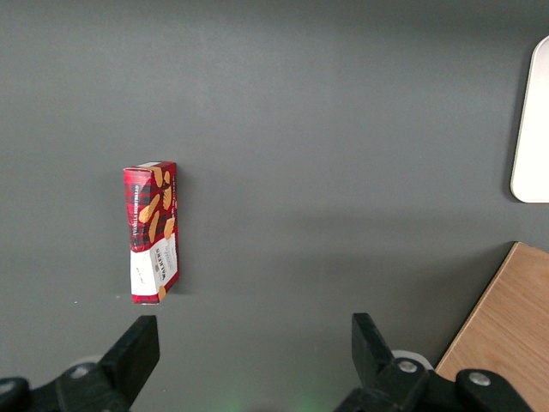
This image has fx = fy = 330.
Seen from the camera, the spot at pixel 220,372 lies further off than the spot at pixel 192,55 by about 5.3 inches.
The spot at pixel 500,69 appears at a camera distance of 19.8 inches.
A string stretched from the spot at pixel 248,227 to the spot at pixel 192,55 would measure 10.9 inches.
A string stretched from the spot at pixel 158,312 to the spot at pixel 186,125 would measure 14.1 inches.
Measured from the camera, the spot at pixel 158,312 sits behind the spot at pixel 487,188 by 3.3 inches.
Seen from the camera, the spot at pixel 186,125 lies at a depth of 20.2 inches.
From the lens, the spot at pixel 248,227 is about 22.0 inches away.
